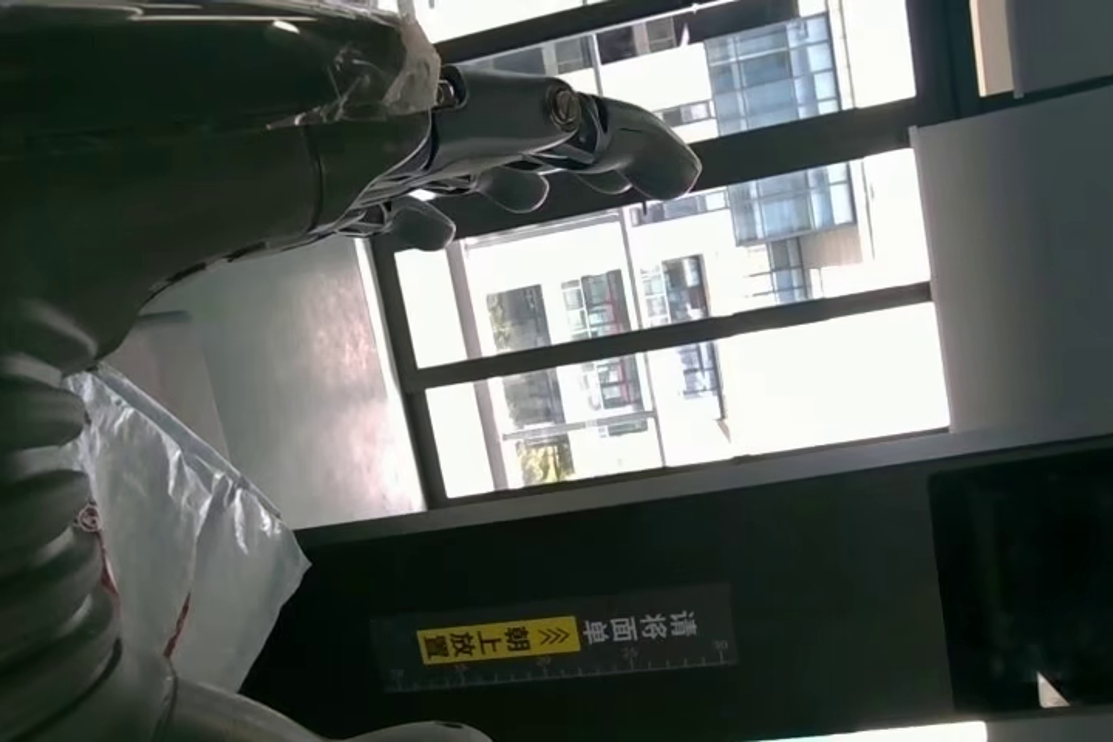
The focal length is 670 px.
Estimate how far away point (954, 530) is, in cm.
28.5
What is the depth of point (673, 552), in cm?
30.6
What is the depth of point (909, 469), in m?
0.285
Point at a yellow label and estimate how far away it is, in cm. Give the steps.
Pixel: (537, 637)
Edge pixels: (418, 648), (579, 633)
Apparent size = √((579 - 418)² + (648 - 633)²) = 162 px
Actual size ≈ 8.1 cm
Distance from the camera = focal length · actual size / apparent size = 670 · 8.1 / 162 = 33.5 cm
